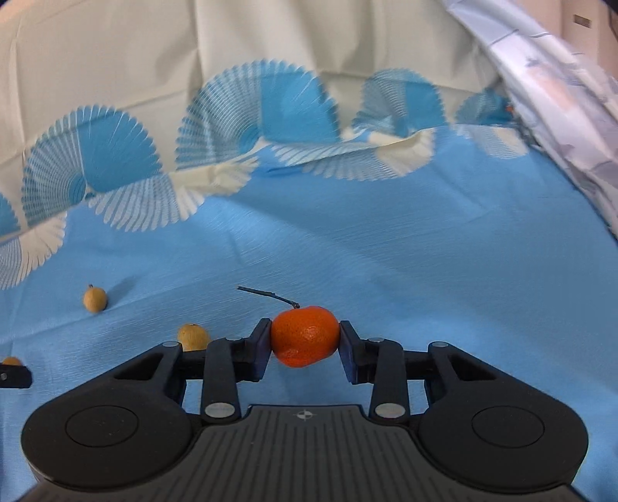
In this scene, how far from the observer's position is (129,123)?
33.9 cm

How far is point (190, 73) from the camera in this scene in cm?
34.0

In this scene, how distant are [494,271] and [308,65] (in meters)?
0.372

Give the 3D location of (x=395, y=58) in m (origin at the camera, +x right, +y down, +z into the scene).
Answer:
(0.168, -0.378, 0.432)

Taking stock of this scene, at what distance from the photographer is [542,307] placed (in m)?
0.206

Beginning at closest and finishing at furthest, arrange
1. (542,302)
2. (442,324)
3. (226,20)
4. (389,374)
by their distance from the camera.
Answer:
(389,374)
(442,324)
(542,302)
(226,20)

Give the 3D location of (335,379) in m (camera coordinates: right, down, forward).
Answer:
(0.020, 0.081, 0.184)

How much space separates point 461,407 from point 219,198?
0.319m

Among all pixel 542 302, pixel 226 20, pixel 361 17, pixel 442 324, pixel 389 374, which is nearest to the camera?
pixel 389 374

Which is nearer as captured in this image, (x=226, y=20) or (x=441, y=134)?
(x=226, y=20)

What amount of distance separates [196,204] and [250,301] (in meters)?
0.170

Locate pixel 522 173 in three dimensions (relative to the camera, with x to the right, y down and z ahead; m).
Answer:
(0.371, -0.148, 0.379)

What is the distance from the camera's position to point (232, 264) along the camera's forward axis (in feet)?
0.876

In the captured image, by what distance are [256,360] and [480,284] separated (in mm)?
228

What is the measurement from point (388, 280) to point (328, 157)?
24.5cm

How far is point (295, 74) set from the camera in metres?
0.369

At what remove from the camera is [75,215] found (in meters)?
0.324

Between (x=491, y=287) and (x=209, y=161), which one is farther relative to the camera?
(x=209, y=161)

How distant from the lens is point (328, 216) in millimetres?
315

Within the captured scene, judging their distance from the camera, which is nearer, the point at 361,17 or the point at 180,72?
the point at 180,72

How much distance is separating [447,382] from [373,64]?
1.733 feet

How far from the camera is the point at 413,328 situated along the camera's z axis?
19.6 cm

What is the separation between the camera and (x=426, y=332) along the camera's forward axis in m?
0.191
